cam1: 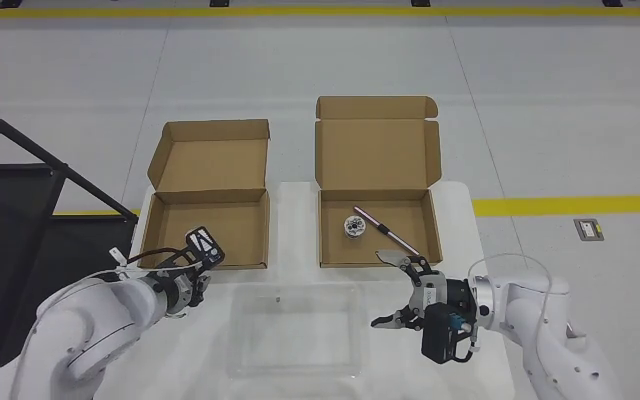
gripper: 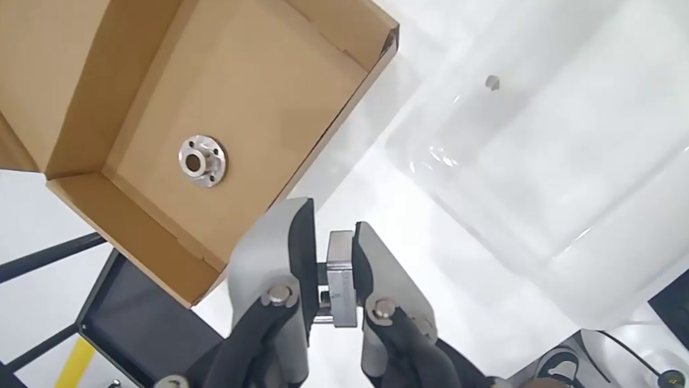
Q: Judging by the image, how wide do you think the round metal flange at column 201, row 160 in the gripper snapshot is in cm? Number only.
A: 5.9
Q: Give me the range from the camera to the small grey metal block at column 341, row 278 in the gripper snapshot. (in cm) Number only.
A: 11.9
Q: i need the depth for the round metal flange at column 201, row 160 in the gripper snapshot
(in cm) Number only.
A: 34.9
